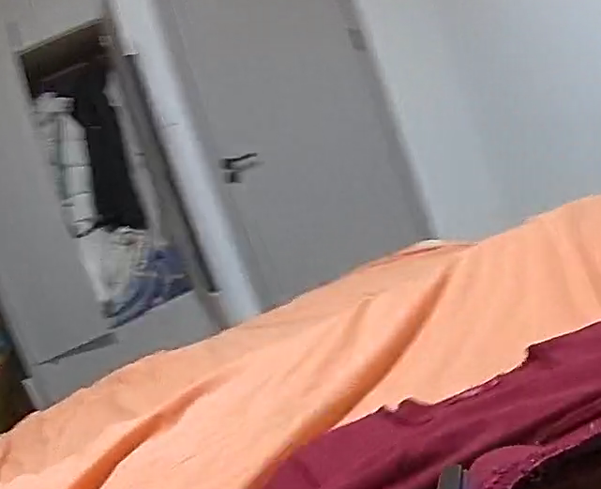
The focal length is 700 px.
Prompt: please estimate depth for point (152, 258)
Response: About 3.06 m

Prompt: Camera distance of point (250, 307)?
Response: About 3.15 m

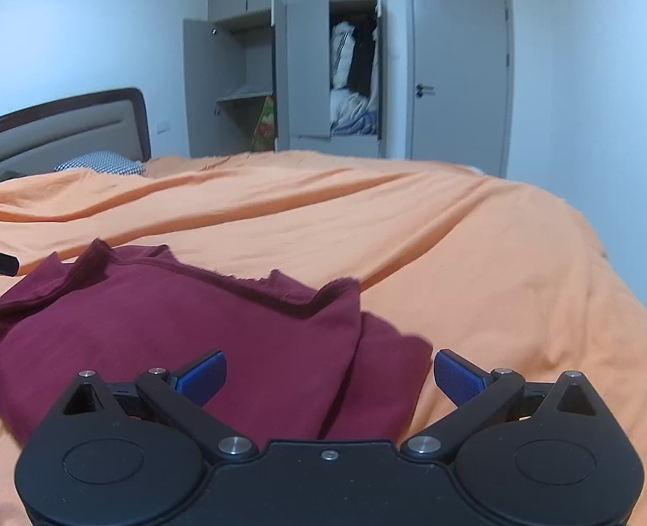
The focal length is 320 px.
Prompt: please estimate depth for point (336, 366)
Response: About 0.22 m

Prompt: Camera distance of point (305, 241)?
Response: About 0.44 m

